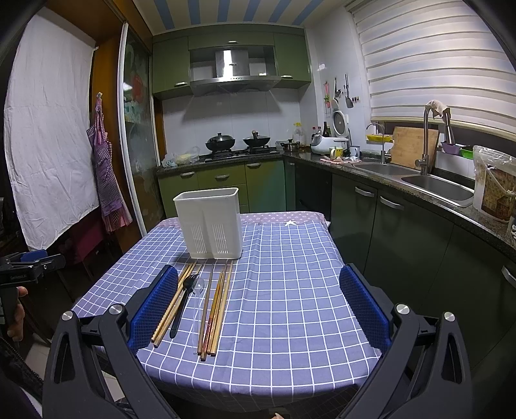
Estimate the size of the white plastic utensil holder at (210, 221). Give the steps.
Physical span ≈ 16.9 cm
Opposite edges: (205, 189), (211, 259)
Span in pixels = √((211 - 205)² + (259 - 189)²) = 70 px
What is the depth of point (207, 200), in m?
0.409
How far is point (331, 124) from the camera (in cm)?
181.7
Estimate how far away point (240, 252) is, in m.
0.463
